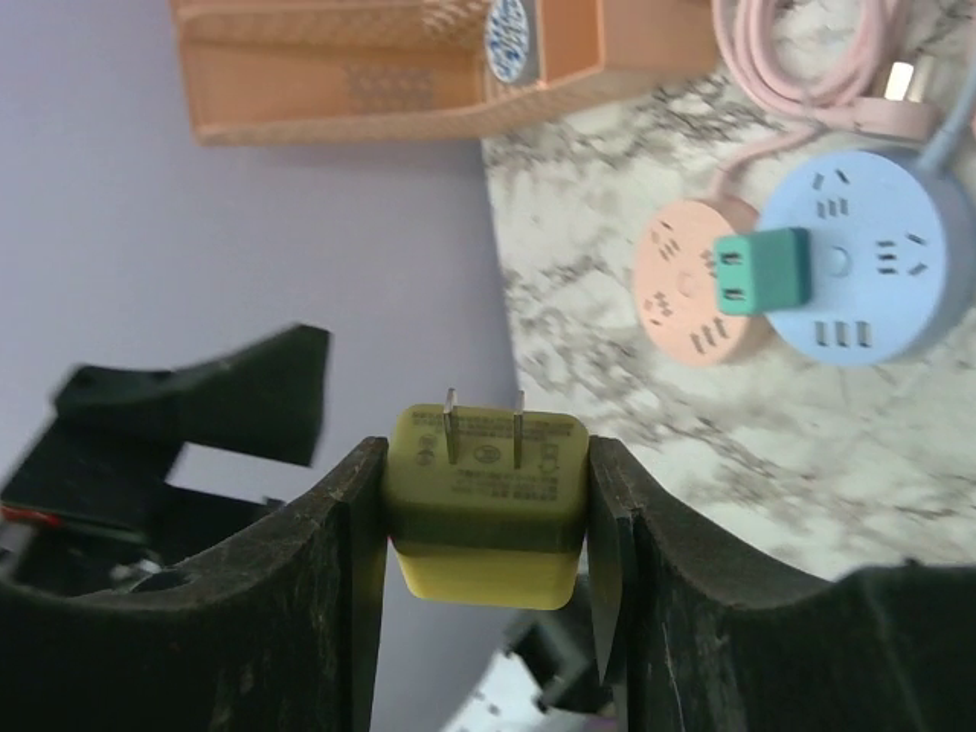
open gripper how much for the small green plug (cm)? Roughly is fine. approximately 5 cm
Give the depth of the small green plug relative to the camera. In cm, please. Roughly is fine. approximately 32 cm
